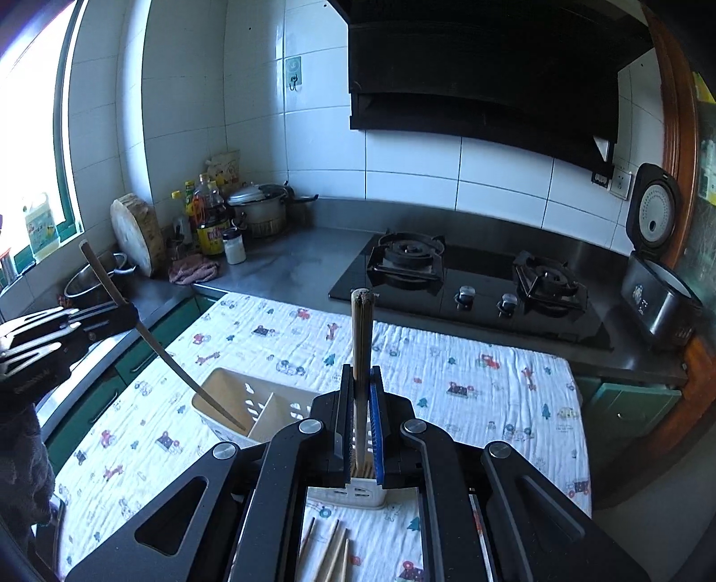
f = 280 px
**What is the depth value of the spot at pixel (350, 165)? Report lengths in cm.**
It's roughly 91.7 cm from the lens.

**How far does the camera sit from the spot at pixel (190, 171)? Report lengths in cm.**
I'd estimate 85.9 cm.

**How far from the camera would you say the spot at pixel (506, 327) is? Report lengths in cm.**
The depth is 54.9 cm.

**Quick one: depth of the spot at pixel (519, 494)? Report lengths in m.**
0.043 m or so.

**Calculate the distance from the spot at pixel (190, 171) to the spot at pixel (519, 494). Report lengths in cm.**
Close to 122.1 cm.

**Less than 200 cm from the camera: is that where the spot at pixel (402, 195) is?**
Yes.

